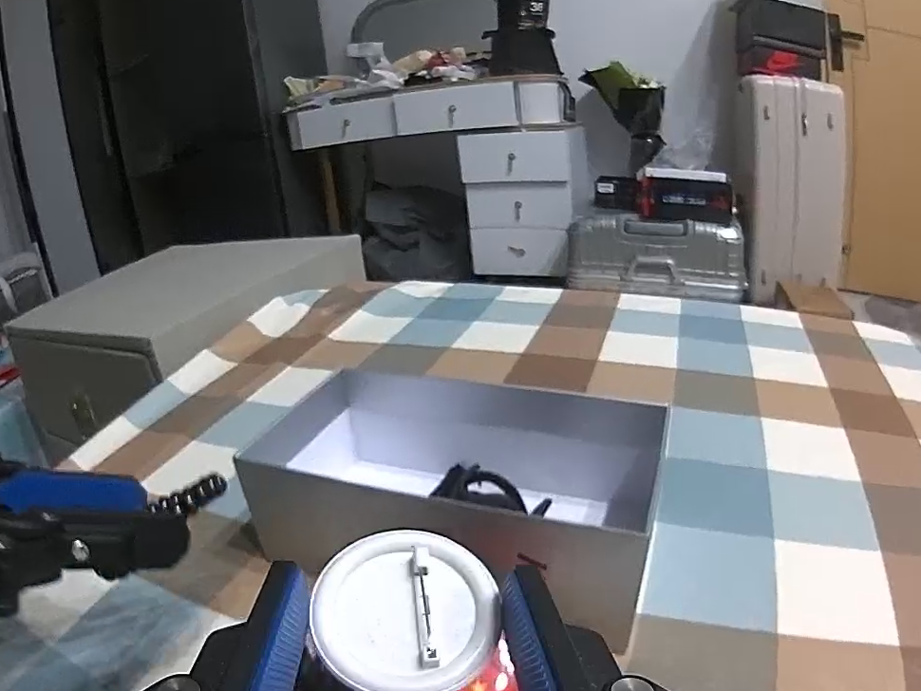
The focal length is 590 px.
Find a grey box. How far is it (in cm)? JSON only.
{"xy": [357, 458], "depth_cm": 35.6}
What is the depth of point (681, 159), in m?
1.496
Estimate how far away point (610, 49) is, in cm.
164.7
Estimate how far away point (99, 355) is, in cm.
56.1
